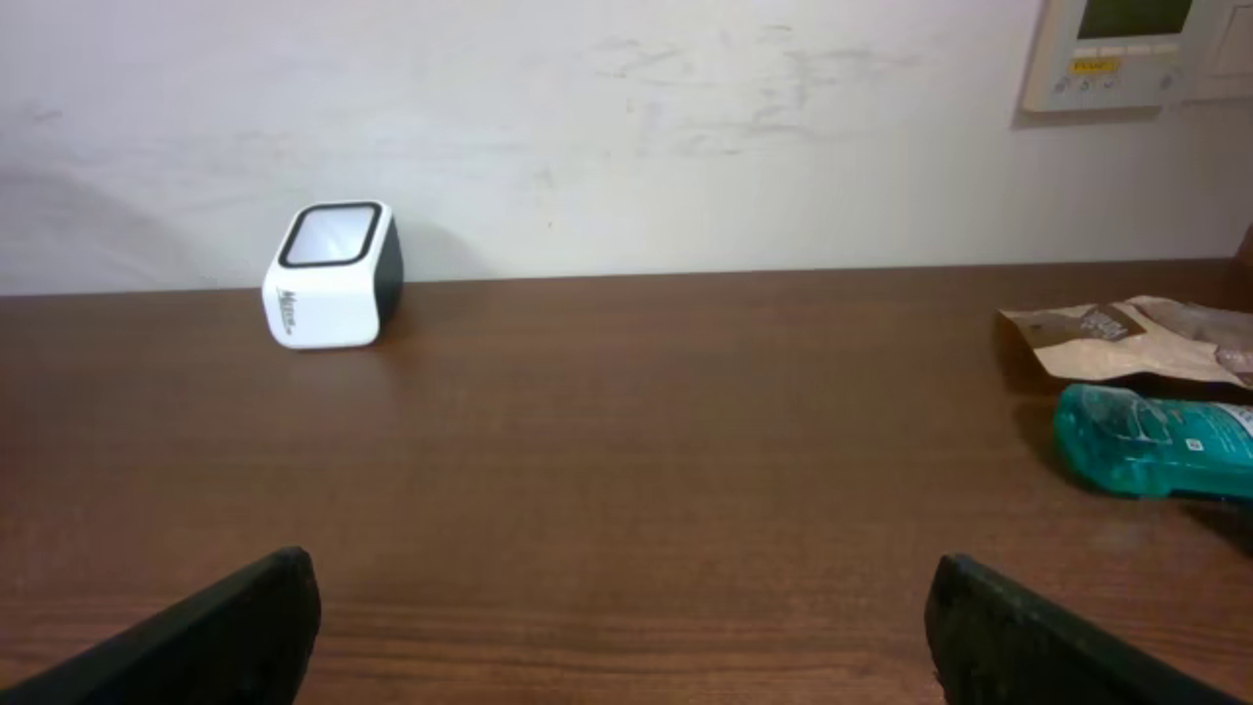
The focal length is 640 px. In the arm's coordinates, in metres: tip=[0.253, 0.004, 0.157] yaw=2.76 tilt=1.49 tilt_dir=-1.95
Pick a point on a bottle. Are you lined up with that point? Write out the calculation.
Bottle: pixel (1150, 447)
Spot straight below the gripper: below the picture
Offset right in the picture ≈ 0.263 m
Offset up in the picture ≈ 0.194 m
Picture right, in the arm's axes = (cos(yaw), sin(yaw)) = (cos(2.76), sin(2.76)) = (-0.928, 0.372)
Picture up, in the arm's axes = (-sin(yaw), cos(yaw)) = (-0.372, -0.928)
Move = offset right * picture right + offset up * picture up = 0.263 * (-0.928, 0.372) + 0.194 * (-0.372, -0.928) = (-0.316, -0.082) m
Goal = tip + move = (0.253, 0.004) + (-0.316, -0.082) = (-0.063, -0.078) m
Length of the move = sqrt((-0.316)^2 + (-0.082)^2) = 0.326 m
Lined up (within 0.02 m)? 0.326 >= 0.02, so no
